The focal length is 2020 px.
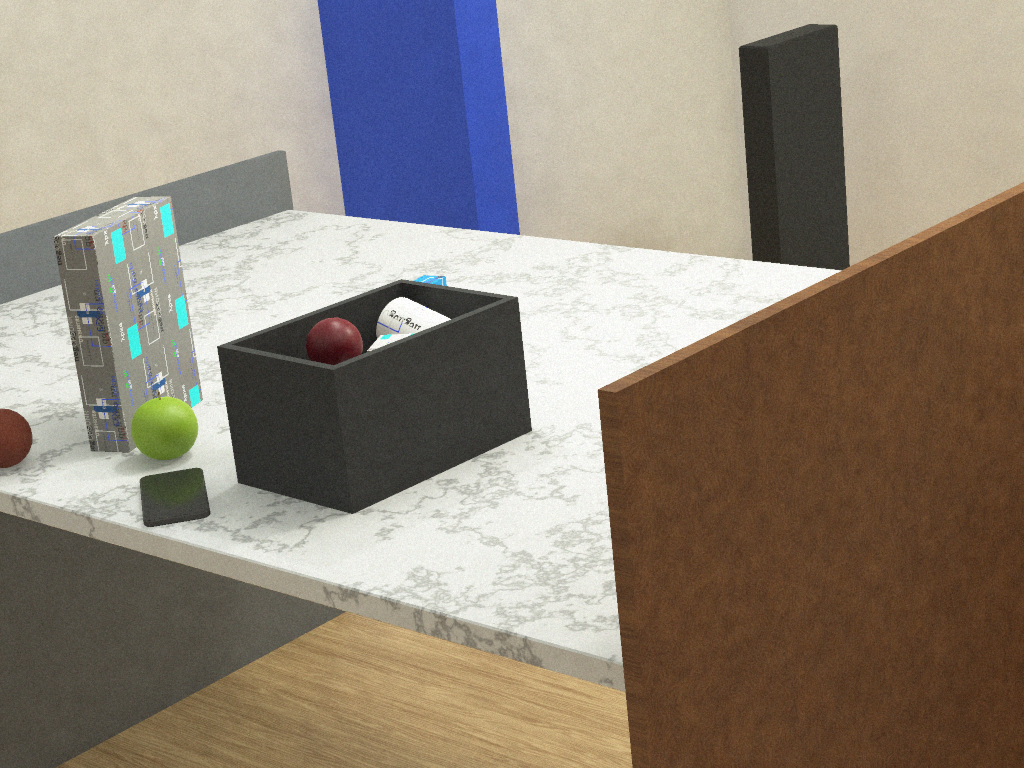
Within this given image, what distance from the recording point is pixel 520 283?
3105 millimetres

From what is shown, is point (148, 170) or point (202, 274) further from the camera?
point (148, 170)

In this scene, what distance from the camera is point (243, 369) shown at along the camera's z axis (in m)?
2.313

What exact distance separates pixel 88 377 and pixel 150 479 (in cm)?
19.0

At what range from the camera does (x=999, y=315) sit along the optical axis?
223.8 cm

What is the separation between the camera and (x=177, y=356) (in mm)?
2641

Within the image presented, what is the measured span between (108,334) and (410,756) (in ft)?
3.982

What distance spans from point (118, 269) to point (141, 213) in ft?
0.298

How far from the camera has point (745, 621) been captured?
192.6 centimetres

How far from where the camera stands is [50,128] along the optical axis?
189.48 inches

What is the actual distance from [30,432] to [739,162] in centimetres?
362.9

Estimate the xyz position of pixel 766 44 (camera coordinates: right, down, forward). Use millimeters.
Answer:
(559, -745, 4433)

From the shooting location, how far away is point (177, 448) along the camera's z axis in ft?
8.083

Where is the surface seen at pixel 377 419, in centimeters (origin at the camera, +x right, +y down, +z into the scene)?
(-15.1, 4.0, 226.2)

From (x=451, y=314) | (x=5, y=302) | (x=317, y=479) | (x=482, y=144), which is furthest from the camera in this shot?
(x=482, y=144)

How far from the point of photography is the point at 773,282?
2968 mm

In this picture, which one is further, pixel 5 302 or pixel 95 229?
pixel 5 302
